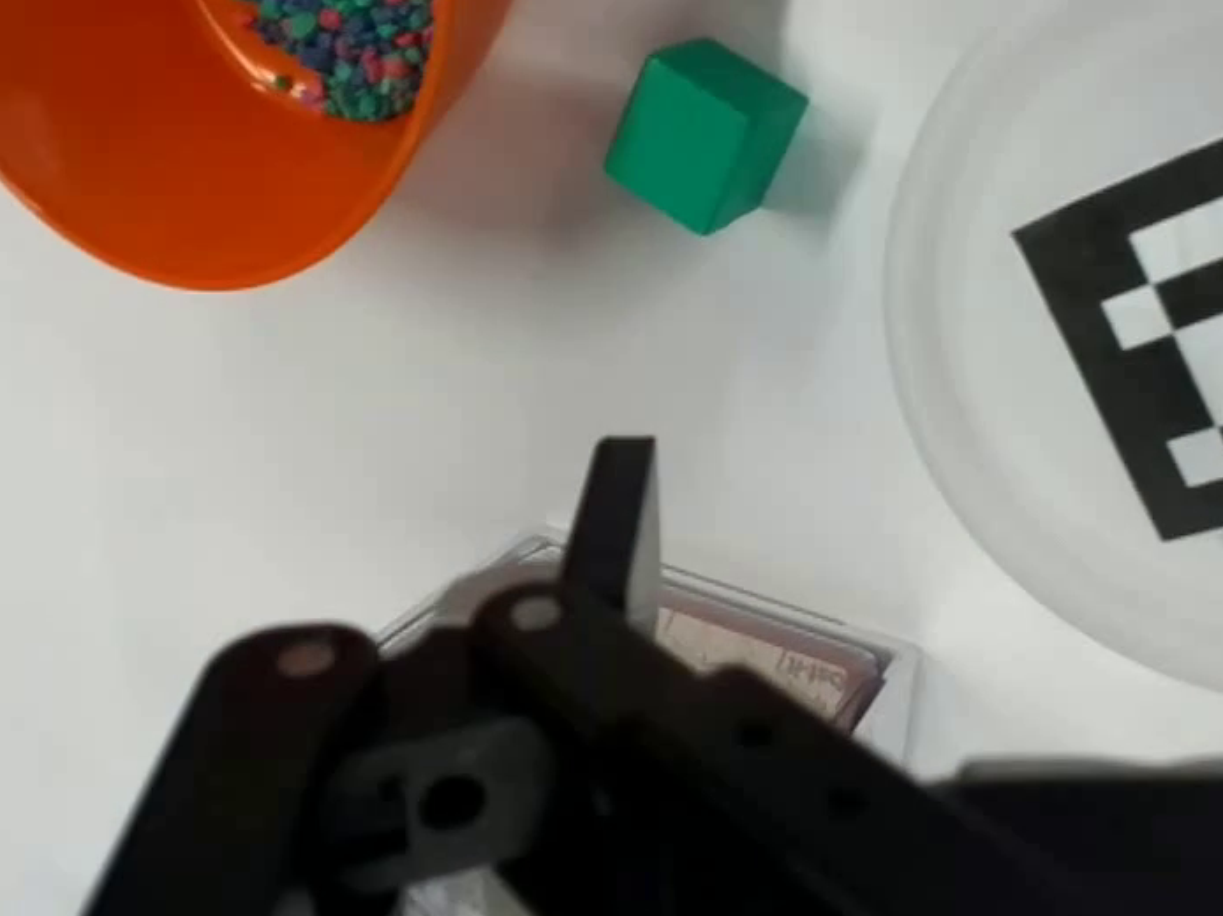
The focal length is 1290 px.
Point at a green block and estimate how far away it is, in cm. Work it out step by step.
Pixel: (707, 124)
Opposite edges: (663, 211), (740, 57)
Apparent size = sqrt((740 - 663)**2 + (211 - 57)**2) = 172 px
True size ~ 3.9 cm
Distance from the camera = focal length * true size / apparent size = 1290 * 3.9 / 172 = 29.2 cm
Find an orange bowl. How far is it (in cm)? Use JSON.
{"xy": [64, 0], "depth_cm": 33.7}
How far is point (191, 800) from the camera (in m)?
0.091
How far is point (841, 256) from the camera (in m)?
0.301
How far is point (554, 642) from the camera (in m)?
0.111
